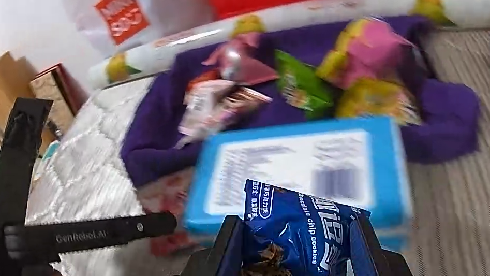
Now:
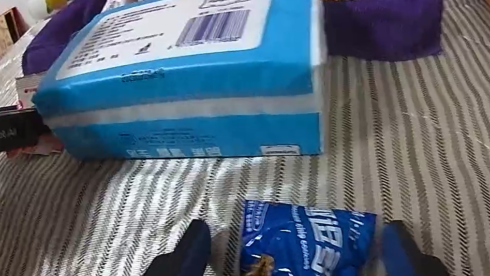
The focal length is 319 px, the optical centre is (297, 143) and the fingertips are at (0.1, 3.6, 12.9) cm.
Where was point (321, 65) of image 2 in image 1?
[412, 215]
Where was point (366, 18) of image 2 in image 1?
[428, 139]
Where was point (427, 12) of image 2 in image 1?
[471, 125]
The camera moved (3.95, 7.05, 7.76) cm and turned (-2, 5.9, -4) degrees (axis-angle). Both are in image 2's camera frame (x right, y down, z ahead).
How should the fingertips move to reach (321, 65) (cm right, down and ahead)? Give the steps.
In image 1: (412, 215)
Lens distortion: small
With the camera's turn undone = (412, 215) rotated by (2, -5.9, 4) degrees = (371, 208)
Disparity in y = 208 − 65 = 143 px
Pixels from centre = 208 − 143 = 65 px
Depth = (focal length × move down − pixels from centre × move ahead) / disparity = (319 × 7.05 − 65 × 7.76) / 143 = (2248.95 − 504.4) / 143 = 1744.55 / 143 = 12.2 cm
Right of the camera = (x − centre x) × depth / focal length = (321 − 297) × 12.2 / 319 = 0.9 cm
Down from the camera = (y − centre y) × depth / focal length = (65 − 143) × 12.2 / 319 = -3.0 cm
From the fingertips = (right, down, depth) − fingertips = (0.9, -3.0, 12.2) − (0.1, 3.6, 12.9) = (0.8, -6.6, -0.7) cm
Between the fingers? no
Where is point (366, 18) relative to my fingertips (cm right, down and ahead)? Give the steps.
In image 1: (428, 139)
Lens distortion: too large to triangulate
Depth ≈ 17.9 cm
Right of the camera ≈ 4.1 cm
Down from the camera ≈ -7.5 cm
From the fingertips = (right, down, depth) − fingertips = (4.1, -7.5, 17.9) − (0.1, 3.6, 12.9) = (4.0, -11.1, 5.0) cm
Between the fingers? no
